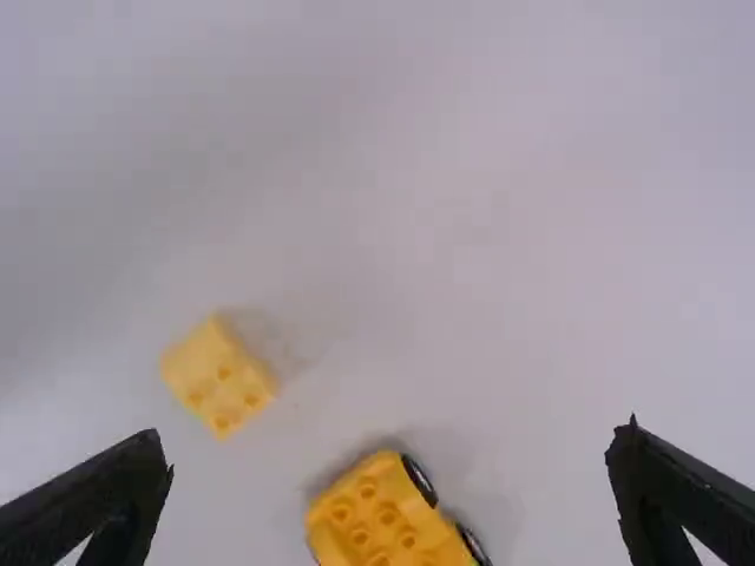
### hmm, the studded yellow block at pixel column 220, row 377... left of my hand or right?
Left.

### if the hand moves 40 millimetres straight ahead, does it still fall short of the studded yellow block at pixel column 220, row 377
Yes.

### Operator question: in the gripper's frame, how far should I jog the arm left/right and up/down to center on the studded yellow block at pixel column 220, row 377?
Left 73 millimetres; down 49 millimetres.

